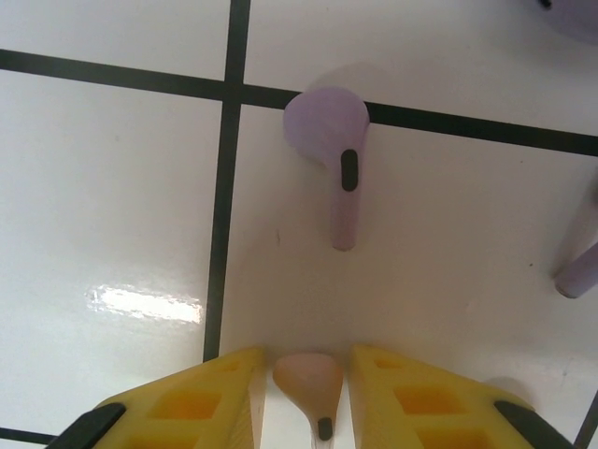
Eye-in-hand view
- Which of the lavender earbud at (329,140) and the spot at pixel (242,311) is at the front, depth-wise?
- The lavender earbud at (329,140).
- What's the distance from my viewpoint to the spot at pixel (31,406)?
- 10.1 centimeters.
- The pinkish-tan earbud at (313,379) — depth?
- 8.7 centimeters.
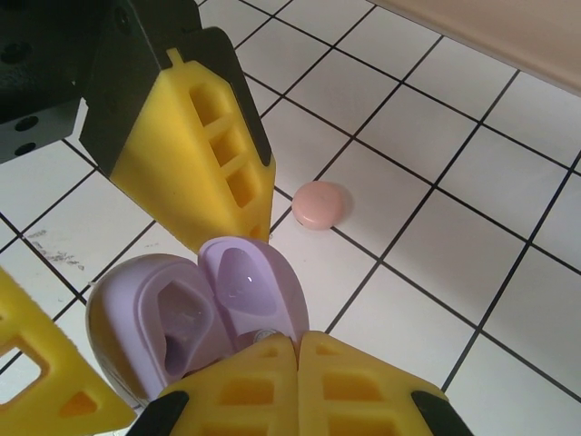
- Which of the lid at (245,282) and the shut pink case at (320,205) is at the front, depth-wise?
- The lid.
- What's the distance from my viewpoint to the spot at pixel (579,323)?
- 30.1 centimeters.
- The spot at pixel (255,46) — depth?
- 45.6 centimeters.
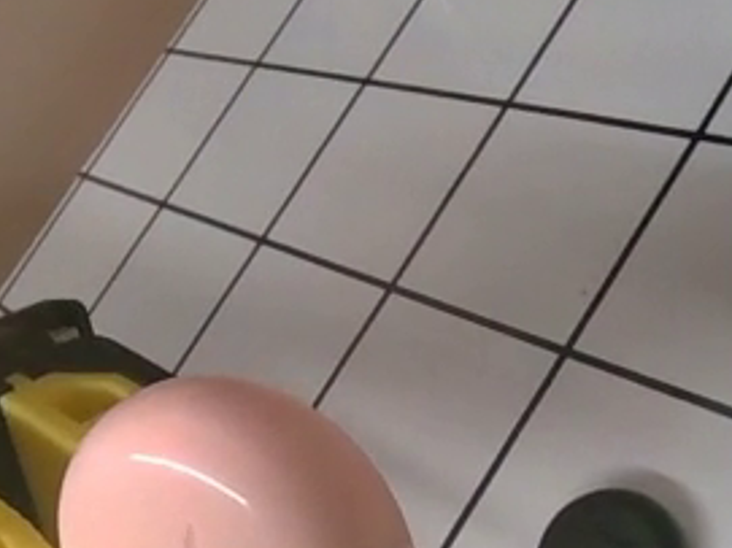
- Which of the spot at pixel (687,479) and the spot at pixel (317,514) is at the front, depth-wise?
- The spot at pixel (317,514).
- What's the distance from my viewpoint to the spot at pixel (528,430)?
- 39.3 centimeters.
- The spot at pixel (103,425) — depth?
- 12.8 centimeters.
